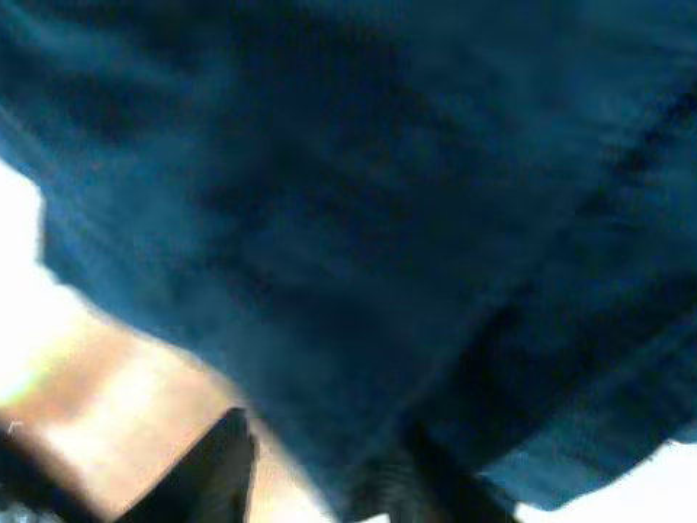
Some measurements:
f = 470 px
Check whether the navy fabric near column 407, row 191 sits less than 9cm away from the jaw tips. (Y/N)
Y
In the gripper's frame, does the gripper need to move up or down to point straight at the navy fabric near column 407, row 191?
up
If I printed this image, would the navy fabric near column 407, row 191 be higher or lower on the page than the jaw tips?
higher
